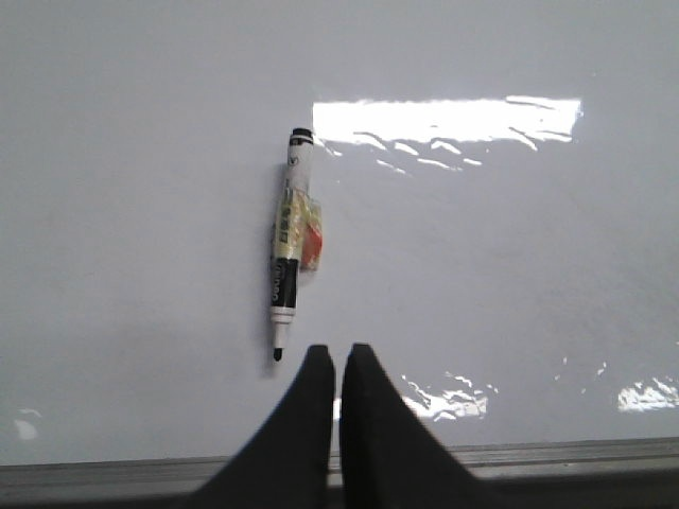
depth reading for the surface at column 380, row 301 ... 32.1 centimetres.
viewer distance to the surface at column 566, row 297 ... 33.7 centimetres.
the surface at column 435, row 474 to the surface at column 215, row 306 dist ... 25.5 centimetres.
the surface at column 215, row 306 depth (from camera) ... 30.9 centimetres.
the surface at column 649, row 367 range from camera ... 33.3 centimetres.
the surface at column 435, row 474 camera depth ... 6.9 centimetres.
